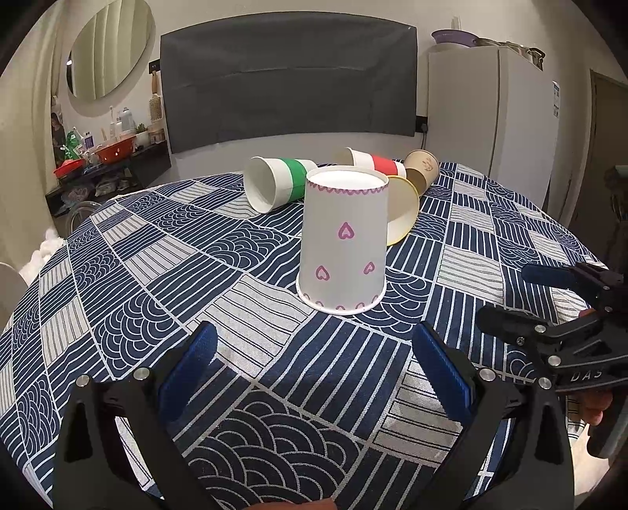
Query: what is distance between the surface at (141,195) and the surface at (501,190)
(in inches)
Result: 30 inches.
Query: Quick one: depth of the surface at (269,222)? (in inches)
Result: 11 inches.
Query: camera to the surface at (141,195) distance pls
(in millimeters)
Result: 402 millimeters.
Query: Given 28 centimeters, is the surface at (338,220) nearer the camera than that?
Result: Yes.
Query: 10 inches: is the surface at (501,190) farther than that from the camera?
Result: Yes.
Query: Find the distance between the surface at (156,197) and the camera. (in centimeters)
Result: 39 centimeters.
